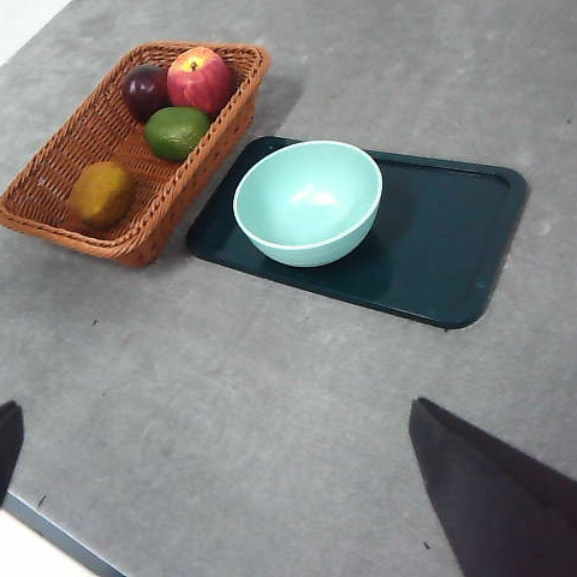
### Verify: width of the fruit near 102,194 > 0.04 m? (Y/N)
Y.

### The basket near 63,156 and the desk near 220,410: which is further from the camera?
basket

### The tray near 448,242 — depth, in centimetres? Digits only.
43.7

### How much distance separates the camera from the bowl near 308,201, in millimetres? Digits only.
492

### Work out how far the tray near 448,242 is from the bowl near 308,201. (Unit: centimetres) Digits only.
12.4

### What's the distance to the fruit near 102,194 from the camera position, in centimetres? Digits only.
53.1

